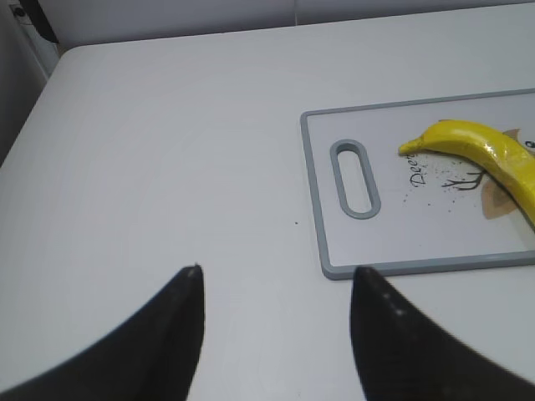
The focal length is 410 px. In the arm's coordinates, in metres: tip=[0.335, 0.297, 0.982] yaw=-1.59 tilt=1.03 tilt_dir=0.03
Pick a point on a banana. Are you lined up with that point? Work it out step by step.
Banana: at (489, 154)
Where the gripper would land if lowered straight down: below the image
Error right in the image: about 0.198 m
Error up in the image: about 0.230 m
Image right, in the arm's axes = (cos(yaw), sin(yaw)) = (cos(-1.59), sin(-1.59)) = (-0.019, -1.000)
Image up, in the arm's axes = (-sin(yaw), cos(yaw)) = (1.000, -0.019)
Move = error right * image right + error up * image up = 0.198 * (-0.019, -1.000) + 0.230 * (1.000, -0.019) = (0.226, -0.202) m
Target = tip + move = (0.335, 0.297) + (0.226, -0.202) = (0.561, 0.095) m
Distance to move = sqrt(0.226^2 + (-0.202)^2) = 0.303 m
Lined up (within 0.02 m)? 0.303 >= 0.02, so no
